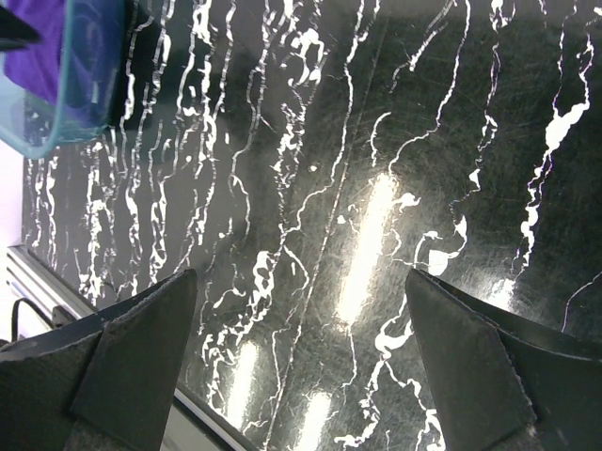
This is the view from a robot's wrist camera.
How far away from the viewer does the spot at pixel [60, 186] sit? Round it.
around 0.55 m
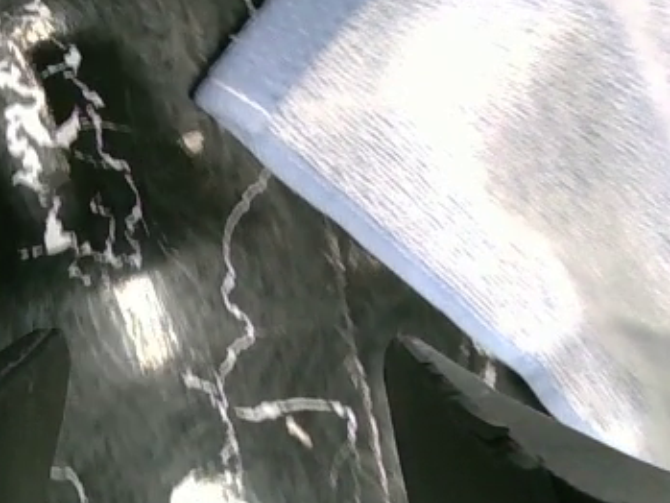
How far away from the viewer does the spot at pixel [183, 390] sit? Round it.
around 0.19 m
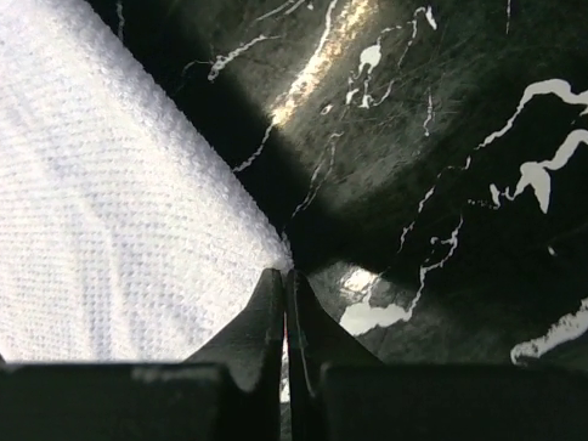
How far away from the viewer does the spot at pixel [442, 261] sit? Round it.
around 0.14 m
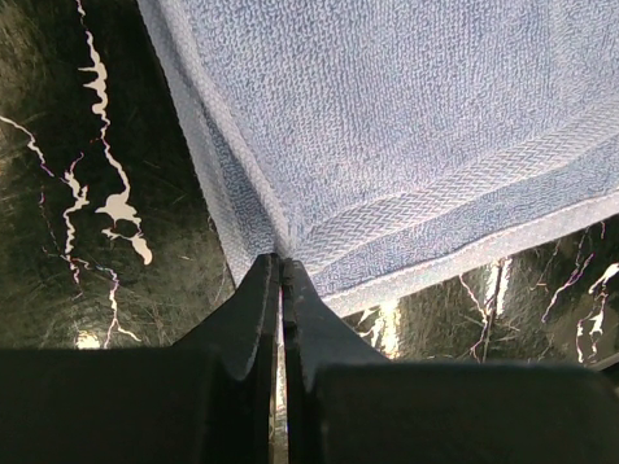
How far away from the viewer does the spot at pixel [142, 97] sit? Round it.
around 0.13 m
